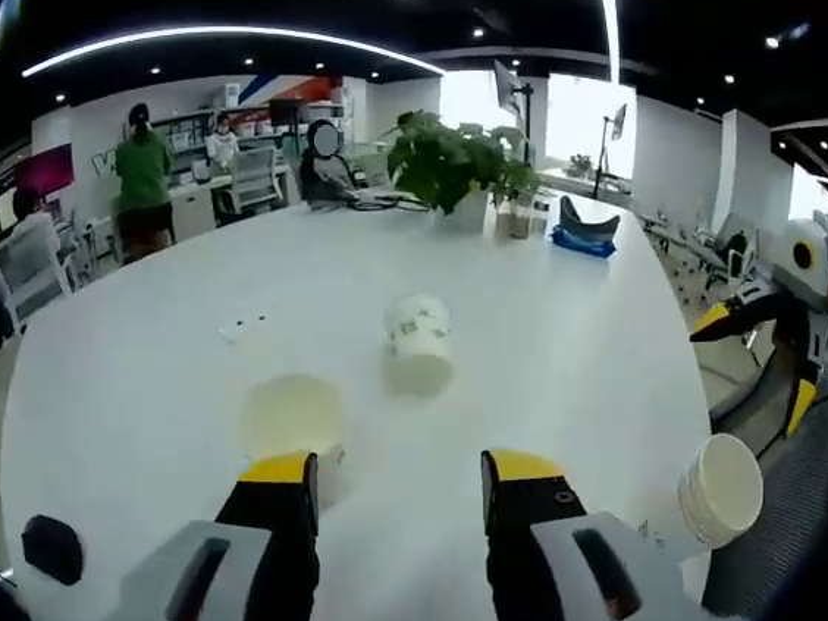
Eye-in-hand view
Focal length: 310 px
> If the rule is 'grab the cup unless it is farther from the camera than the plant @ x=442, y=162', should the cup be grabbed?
yes
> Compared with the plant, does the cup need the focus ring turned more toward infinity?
no
